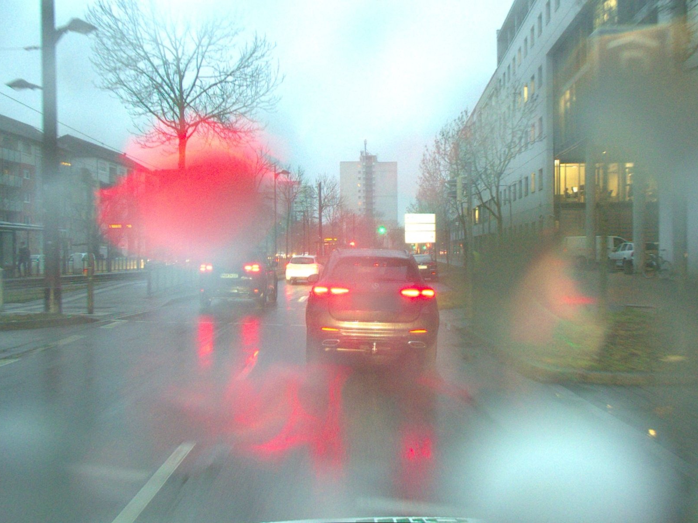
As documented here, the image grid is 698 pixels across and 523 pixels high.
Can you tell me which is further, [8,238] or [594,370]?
[8,238]

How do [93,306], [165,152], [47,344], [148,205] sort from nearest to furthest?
1. [47,344]
2. [93,306]
3. [165,152]
4. [148,205]

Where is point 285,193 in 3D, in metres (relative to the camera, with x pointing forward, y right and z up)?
(51.08, -4.62, 4.69)

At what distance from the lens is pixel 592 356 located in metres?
9.57

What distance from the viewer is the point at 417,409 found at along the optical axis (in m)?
8.85

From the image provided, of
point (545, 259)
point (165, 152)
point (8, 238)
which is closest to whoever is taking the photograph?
point (165, 152)

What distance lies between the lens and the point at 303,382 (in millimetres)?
8734

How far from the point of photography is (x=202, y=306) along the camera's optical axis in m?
19.3

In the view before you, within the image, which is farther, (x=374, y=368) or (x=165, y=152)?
(x=165, y=152)

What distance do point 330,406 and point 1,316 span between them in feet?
28.9

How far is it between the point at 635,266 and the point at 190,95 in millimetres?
21090

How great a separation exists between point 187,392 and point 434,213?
5684 cm

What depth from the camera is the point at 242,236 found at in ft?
63.2

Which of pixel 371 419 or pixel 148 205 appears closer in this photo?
pixel 371 419

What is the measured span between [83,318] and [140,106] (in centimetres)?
1075

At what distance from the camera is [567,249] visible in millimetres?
43464

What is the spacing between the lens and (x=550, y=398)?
7.78 metres

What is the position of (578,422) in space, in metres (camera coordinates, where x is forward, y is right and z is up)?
(6.53, 2.15, -1.44)

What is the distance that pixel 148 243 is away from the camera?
184 feet

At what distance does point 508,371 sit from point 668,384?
1956 mm

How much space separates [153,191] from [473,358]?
4755 centimetres

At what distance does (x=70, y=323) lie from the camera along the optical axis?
1474 cm

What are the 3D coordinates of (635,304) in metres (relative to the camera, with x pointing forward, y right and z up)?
(14.23, 5.87, -0.84)
